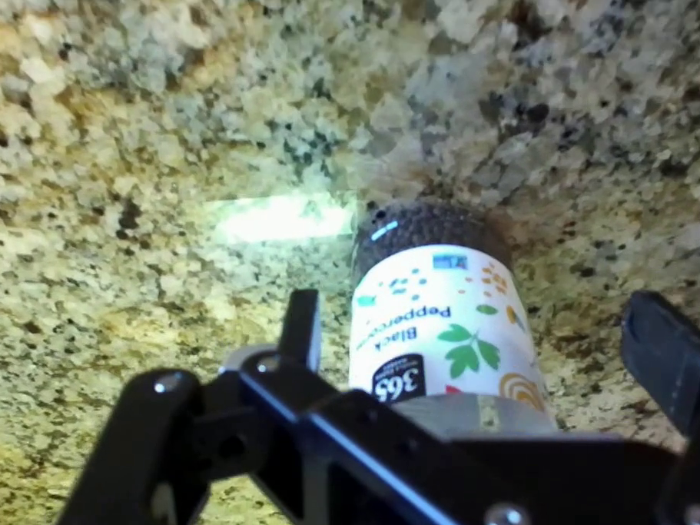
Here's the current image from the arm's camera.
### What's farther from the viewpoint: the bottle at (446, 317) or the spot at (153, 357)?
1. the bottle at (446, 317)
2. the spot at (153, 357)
2.

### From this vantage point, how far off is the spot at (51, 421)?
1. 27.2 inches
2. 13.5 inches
2.

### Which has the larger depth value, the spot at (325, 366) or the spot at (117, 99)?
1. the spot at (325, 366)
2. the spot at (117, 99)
1.

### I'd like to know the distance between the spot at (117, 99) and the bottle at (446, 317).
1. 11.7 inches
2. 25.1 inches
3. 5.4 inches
3.

